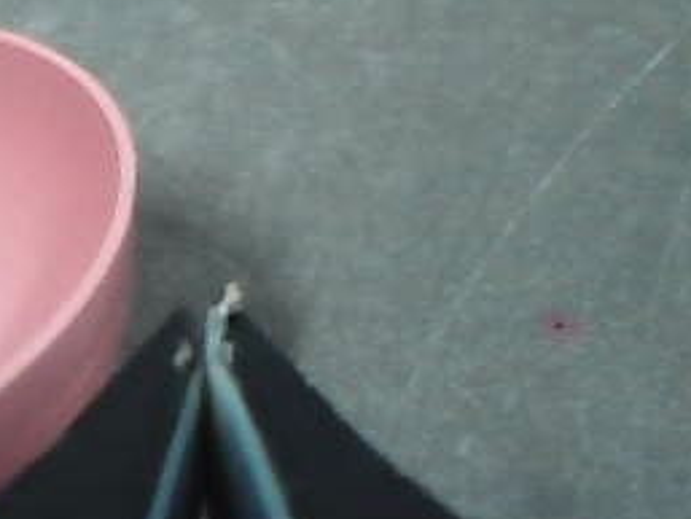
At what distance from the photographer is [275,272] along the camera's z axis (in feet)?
1.05

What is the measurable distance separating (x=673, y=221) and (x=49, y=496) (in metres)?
0.27

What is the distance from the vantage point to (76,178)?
26.6cm

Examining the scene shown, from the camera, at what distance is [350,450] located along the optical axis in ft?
0.33

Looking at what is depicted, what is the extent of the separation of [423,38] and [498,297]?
0.12m

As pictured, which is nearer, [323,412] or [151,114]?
[323,412]

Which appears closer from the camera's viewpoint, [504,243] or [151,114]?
[504,243]

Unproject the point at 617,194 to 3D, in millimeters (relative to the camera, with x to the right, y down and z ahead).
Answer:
(73, -18, 340)

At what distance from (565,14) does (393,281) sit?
14.3 centimetres

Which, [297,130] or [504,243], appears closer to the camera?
[504,243]

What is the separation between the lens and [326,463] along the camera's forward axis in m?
0.10

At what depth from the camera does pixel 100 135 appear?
25.0 cm

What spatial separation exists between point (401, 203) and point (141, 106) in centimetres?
9.5

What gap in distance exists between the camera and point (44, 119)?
0.892 ft

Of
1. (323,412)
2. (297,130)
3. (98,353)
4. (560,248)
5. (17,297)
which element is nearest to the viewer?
(323,412)

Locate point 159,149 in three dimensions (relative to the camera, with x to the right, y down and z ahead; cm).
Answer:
(-5.6, -3.3, 36.1)

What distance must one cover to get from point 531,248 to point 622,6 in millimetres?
129

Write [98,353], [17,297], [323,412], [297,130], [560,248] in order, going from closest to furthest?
[323,412] < [98,353] < [17,297] < [560,248] < [297,130]

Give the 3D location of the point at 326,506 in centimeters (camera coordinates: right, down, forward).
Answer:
(-0.2, 1.8, 9.2)

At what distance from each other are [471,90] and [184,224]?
10.5 cm

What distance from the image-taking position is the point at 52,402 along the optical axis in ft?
0.66

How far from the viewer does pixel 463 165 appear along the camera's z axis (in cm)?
35.2

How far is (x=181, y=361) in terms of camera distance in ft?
0.38
